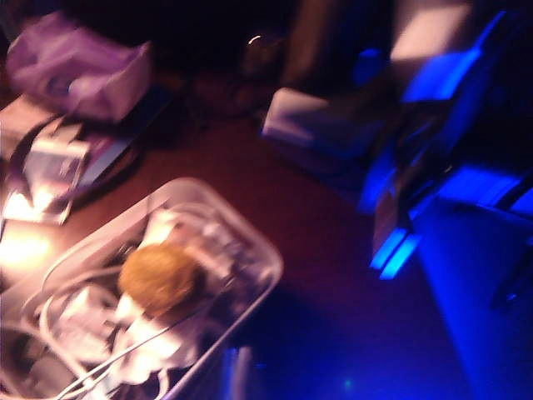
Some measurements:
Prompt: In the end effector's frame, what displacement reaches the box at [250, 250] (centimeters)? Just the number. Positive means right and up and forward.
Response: -1.4, -12.6, 21.3

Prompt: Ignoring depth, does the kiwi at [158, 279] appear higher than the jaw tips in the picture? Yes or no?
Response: Yes

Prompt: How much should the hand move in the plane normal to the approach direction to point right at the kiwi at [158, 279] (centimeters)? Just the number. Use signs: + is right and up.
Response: -8.4, -12.1

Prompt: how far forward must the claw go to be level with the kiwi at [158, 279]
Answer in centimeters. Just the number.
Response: 16.8

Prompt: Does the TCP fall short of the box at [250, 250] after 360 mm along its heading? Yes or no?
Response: No

